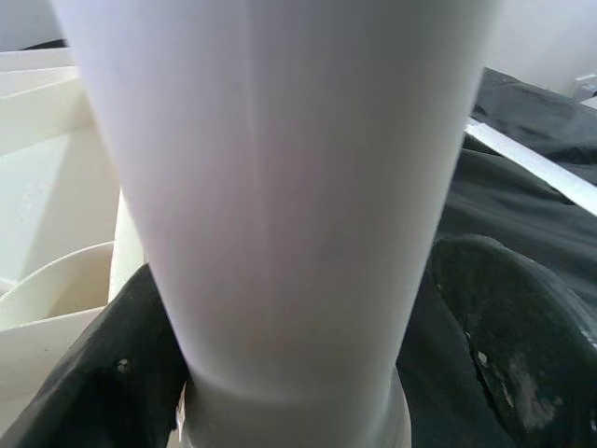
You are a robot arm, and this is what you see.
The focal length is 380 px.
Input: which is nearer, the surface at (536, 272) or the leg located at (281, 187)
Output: leg located at (281, 187)
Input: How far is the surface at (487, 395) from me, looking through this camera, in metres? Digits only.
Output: 0.073
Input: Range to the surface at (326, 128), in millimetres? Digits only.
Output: 44
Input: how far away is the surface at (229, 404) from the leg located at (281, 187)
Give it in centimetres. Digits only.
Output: 4.0
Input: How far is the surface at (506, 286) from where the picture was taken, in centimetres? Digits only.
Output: 7.1
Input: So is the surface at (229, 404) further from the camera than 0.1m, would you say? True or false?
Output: false
